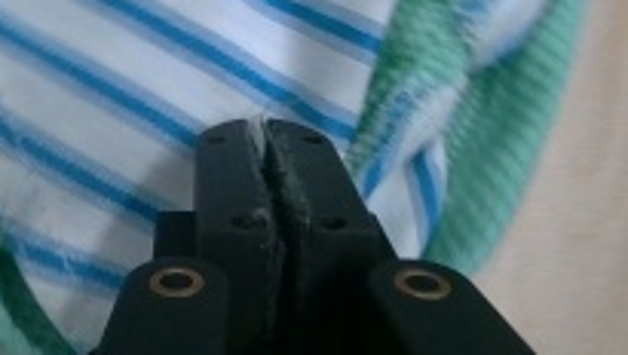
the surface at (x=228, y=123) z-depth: 3.8 in.
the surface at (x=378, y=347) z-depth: 2.7 in.
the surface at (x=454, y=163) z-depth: 4.5 in.
